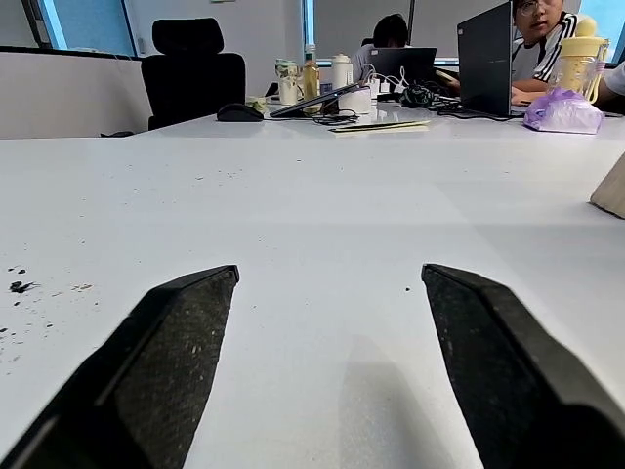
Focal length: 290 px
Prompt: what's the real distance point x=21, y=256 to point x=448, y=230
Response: The distance separating point x=21, y=256 and point x=448, y=230 is roughly 27.9 centimetres.

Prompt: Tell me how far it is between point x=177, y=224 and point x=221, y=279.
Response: The distance separating point x=177, y=224 and point x=221, y=279 is roughly 15.2 centimetres.

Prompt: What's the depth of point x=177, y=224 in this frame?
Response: Measured from the camera, point x=177, y=224 is 22.1 centimetres away.

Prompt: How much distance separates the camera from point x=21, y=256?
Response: Point x=21, y=256 appears at a camera distance of 18.5 centimetres.

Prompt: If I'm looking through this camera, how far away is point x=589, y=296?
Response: The depth of point x=589, y=296 is 14.6 centimetres.

